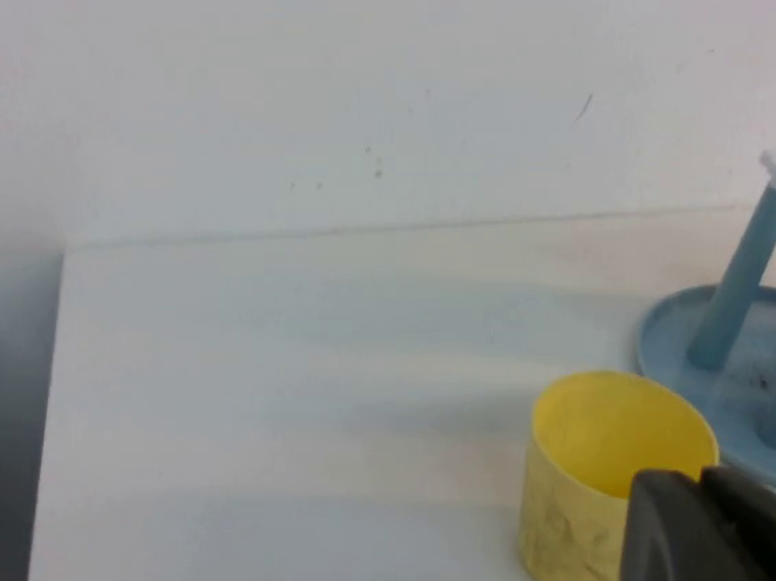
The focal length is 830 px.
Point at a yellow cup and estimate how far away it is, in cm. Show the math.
Position in the image: (603, 425)
Endpoints: (526, 564), (661, 386)
Apparent span = sqrt((661 - 526)**2 + (564 - 386)**2) = 223 px
Actual span ~ 10.7 cm
Distance from the camera = focal length * actual span / apparent span = 830 * 10.7 / 223 = 39.8 cm
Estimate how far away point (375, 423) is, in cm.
48.7
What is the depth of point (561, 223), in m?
0.686
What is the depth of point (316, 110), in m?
0.588
